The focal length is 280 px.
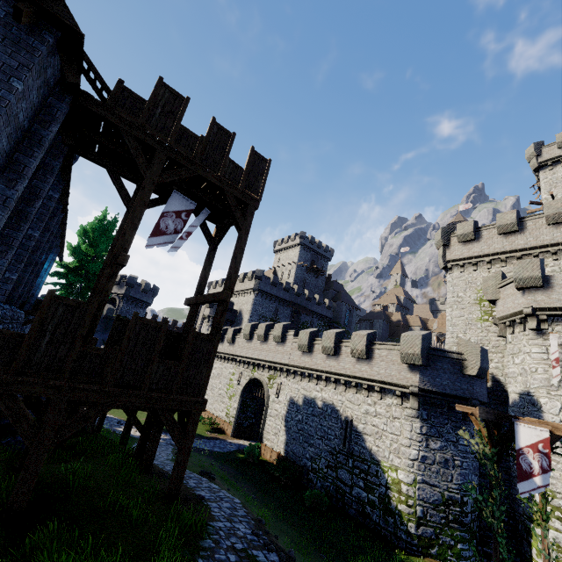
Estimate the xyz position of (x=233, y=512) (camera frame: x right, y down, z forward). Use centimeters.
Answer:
(-160, 771, 937)

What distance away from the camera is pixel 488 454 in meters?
9.55

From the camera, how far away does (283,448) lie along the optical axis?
79.4 feet

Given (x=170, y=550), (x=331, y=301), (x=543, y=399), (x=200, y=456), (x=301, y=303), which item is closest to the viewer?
(x=170, y=550)

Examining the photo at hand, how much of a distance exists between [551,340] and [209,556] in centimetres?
2024

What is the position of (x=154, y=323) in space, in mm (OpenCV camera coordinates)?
(-4008, 1345, 8875)

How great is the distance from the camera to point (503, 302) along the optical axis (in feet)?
65.5

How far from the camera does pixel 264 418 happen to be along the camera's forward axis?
2705cm

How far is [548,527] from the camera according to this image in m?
12.0

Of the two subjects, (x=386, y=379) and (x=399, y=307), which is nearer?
(x=386, y=379)

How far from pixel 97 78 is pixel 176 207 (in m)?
4.84

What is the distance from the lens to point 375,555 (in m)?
14.1

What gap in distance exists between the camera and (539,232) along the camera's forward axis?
21406 mm

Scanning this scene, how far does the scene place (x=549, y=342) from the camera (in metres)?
16.6

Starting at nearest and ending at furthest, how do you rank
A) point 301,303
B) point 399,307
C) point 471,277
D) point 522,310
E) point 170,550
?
point 170,550 < point 522,310 < point 471,277 < point 301,303 < point 399,307

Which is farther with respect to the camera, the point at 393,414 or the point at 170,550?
the point at 393,414

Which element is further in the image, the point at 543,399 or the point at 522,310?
the point at 522,310

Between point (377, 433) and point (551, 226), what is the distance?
1993 cm

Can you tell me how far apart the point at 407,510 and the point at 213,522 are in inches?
519

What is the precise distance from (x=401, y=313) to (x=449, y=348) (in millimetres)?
48430

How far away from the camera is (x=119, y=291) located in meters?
46.8

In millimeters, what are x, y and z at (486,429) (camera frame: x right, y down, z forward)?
(7177, 5210, 9836)

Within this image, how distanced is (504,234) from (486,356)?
463 inches
